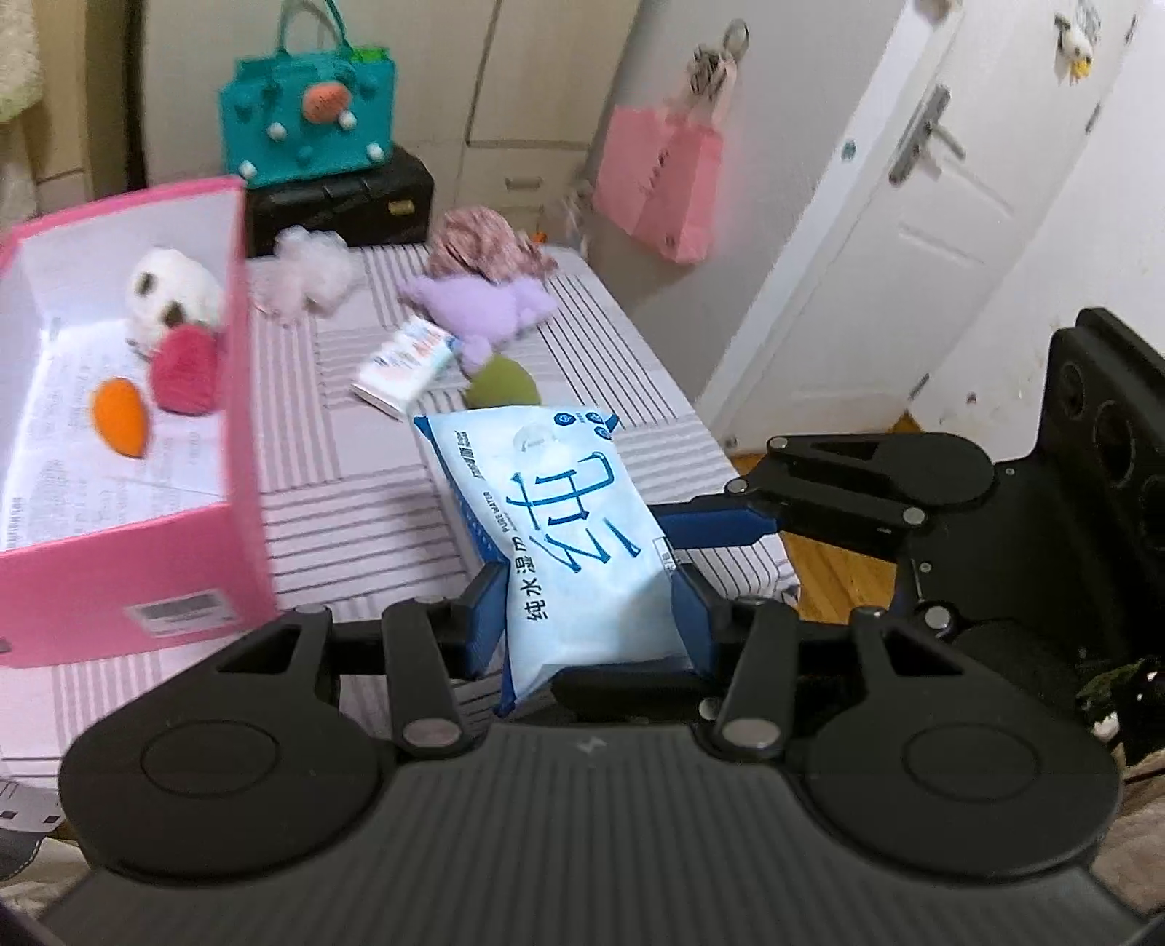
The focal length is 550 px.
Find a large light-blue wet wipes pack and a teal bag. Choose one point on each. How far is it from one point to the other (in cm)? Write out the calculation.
Large light-blue wet wipes pack: pixel (547, 494), depth ≈ 17.9 cm
Teal bag: pixel (301, 116), depth ≈ 64.6 cm
Offset in the image plane ≈ 69.0 cm
Depth offset = 64.6 - 17.9 = 46.7 cm
Distance = √(offset in the image plane² + depth offset²) = √(69.0² + 46.7²) = 83.3 cm
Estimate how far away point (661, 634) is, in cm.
15.1
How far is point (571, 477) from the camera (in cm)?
18.6
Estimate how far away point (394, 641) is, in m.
0.085
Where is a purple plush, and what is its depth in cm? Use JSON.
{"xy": [475, 310], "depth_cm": 38.1}
